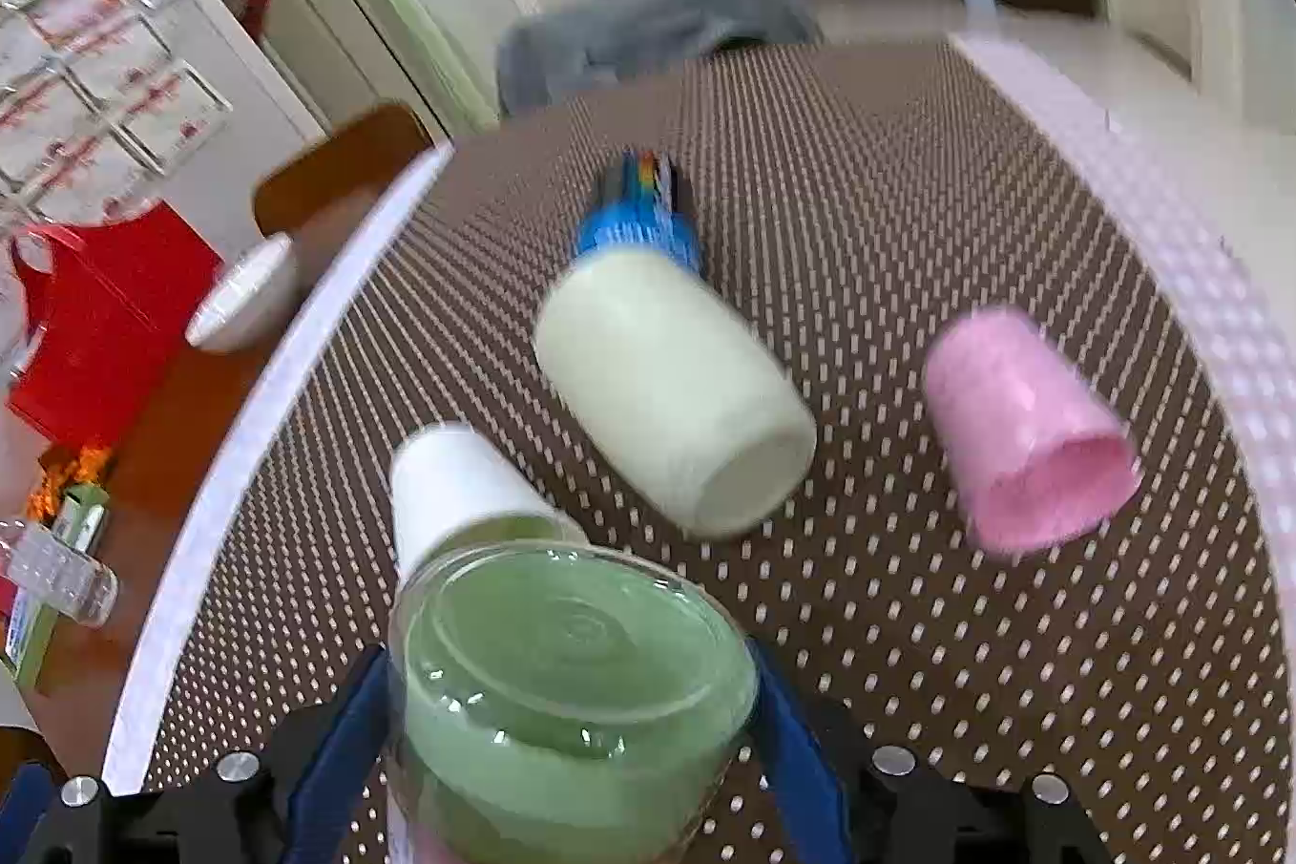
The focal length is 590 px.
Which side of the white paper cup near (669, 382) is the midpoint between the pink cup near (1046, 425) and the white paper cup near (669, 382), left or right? Right
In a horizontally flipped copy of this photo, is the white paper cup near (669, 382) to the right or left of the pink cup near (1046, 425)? Right
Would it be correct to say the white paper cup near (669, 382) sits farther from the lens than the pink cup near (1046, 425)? Yes
